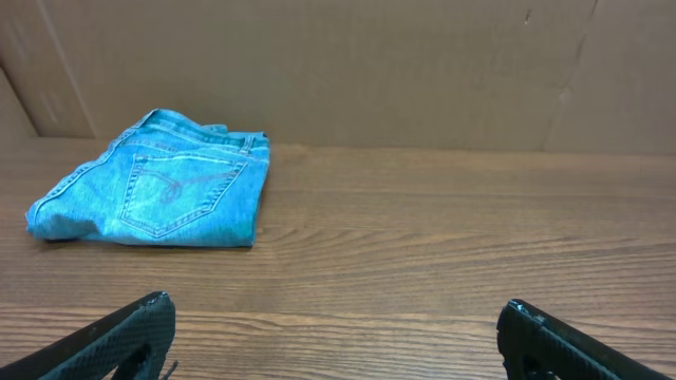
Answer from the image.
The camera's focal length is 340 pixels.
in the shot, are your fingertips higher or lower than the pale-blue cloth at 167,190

Lower

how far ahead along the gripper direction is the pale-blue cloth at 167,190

About 28.4 cm

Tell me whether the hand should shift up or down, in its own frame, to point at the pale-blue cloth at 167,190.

Down

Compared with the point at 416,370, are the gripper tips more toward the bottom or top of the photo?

Top

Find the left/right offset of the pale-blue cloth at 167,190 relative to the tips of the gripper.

20.0 cm to the left

